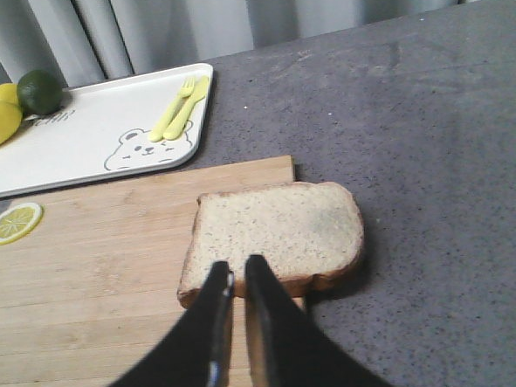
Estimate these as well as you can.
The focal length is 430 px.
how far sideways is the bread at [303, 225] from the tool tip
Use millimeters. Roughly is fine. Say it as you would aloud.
right: forty-nine millimetres
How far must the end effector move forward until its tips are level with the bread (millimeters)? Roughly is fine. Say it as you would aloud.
one hundred ninety-seven millimetres
